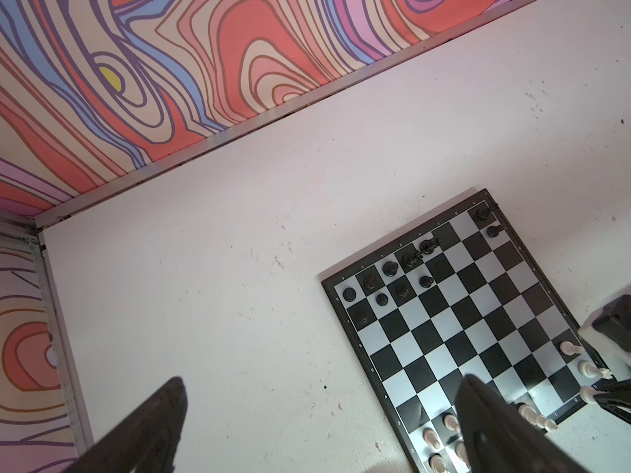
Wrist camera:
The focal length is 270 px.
If a waterline drawn on the image rose steadily from its bottom edge, which of the white pawn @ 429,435 or the white chessmen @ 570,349 would it reach last? -> The white chessmen.
For someone facing the camera, would it be right to tell them the white pawn is on their right compared to the white chessmen? -> Yes.
Which way should the black-and-silver checked chessboard @ 488,323 slide to get closer to the centre of the photo, right or left? -> Left.
With scissors working up from the picture's bottom, which of the white chessmen or the white pawn do they reach first? -> The white pawn.
Facing the same way as the lens, would the white pawn be off to your right or left? -> Right.
If the gripper must move away from the white chessmen, should it shift left or right in this view? -> Left.
